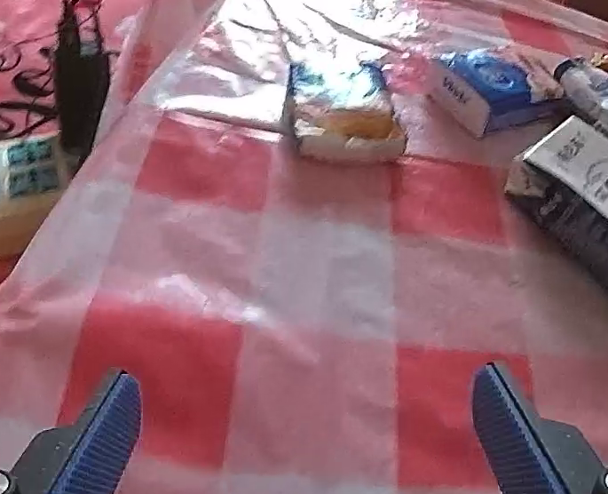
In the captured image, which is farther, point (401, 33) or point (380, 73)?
point (401, 33)

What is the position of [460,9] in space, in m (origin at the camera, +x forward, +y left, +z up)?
(0.407, -0.129, 0.195)

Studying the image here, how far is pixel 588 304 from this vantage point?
224mm

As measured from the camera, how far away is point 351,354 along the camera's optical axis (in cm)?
19.3

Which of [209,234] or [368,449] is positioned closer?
[368,449]

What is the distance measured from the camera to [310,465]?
0.165 meters

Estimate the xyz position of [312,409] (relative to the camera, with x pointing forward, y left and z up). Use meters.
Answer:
(0.177, -0.003, -0.054)

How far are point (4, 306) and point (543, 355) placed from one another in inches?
8.33

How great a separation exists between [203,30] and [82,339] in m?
0.216

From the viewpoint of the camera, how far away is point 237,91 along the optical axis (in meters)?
0.280

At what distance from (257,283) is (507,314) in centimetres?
10.3

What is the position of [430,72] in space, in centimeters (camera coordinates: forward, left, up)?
(30.4, -7.5, 10.2)

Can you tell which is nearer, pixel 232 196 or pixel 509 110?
pixel 232 196

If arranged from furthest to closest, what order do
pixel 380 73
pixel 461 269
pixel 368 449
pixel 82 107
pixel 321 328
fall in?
1. pixel 82 107
2. pixel 380 73
3. pixel 461 269
4. pixel 321 328
5. pixel 368 449

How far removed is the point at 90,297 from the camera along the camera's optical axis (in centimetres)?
18.9

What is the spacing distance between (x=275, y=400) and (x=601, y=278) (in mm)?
161

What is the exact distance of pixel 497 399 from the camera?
102mm

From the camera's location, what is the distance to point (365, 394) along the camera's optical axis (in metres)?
0.183

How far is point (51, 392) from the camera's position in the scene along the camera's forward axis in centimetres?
16.4

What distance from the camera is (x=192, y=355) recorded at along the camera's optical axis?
183 millimetres

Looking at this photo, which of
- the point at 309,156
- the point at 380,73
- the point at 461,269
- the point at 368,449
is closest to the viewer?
the point at 368,449

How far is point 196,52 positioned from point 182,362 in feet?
0.633

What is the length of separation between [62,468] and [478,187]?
9.20 inches
